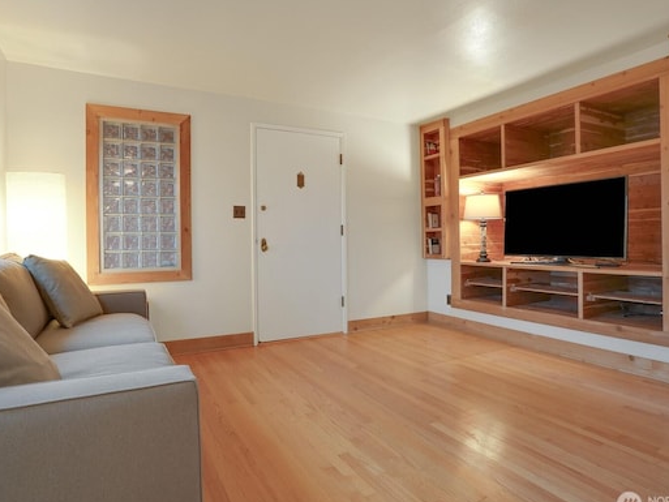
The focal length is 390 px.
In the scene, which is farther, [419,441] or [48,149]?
[48,149]

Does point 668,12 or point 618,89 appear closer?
point 668,12

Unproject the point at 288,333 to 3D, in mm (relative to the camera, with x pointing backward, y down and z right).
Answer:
(-3634, 770, -435)

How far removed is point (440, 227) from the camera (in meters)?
4.27

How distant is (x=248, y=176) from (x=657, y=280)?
3.37 meters

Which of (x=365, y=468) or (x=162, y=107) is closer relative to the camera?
(x=365, y=468)

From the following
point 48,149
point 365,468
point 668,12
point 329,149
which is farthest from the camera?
point 329,149

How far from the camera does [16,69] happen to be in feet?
8.60

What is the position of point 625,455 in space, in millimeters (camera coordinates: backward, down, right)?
(-1706, 865, 1226)

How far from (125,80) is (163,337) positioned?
2071 mm

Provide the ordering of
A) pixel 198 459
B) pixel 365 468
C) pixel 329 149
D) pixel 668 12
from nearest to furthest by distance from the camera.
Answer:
pixel 198 459 → pixel 365 468 → pixel 668 12 → pixel 329 149

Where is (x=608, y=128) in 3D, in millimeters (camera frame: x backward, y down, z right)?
(-3254, -1007, 2239)

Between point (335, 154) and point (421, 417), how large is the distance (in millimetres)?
2625

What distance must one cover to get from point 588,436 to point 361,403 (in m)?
1.09

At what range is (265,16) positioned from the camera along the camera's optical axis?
217cm

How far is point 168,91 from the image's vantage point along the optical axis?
3.12m

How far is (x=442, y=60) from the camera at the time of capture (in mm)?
2807

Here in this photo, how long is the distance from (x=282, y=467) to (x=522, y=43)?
9.41ft

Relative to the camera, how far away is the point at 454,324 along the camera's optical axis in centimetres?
413

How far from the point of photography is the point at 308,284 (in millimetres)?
3743

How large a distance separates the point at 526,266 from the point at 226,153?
2788mm

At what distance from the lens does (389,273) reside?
4219mm

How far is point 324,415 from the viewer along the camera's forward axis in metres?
2.07
